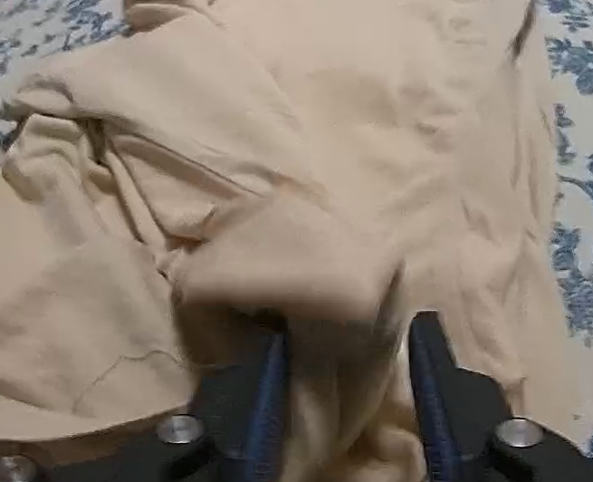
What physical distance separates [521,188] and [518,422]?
0.476ft

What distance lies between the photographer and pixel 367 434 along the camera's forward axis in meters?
0.143

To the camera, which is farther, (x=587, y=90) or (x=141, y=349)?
(x=587, y=90)

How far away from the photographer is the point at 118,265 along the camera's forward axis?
18.0 centimetres

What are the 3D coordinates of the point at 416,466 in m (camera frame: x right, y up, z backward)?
(0.031, -0.061, -0.139)

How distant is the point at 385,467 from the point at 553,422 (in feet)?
0.164

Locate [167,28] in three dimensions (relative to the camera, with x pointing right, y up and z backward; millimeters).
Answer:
(-70, 110, -274)

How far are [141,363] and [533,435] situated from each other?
11.8 centimetres

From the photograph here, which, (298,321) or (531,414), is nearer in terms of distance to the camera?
(298,321)

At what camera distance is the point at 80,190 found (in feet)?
0.734

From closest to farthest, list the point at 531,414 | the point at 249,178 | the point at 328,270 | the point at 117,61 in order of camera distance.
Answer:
the point at 328,270, the point at 531,414, the point at 249,178, the point at 117,61

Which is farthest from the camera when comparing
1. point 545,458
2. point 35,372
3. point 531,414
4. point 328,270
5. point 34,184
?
point 34,184

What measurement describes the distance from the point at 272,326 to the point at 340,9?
0.897ft

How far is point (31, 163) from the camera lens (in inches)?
9.44

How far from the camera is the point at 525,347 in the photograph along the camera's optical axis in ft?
0.500

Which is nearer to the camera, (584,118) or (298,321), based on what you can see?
(298,321)

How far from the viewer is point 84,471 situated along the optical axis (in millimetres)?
78

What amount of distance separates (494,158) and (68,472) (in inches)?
7.19

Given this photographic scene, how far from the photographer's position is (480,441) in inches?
3.05

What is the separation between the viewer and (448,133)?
21.7 centimetres

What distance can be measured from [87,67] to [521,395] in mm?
245

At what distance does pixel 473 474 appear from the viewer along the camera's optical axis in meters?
0.073

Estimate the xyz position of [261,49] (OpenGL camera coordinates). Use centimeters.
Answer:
(-2.1, 10.9, -30.8)
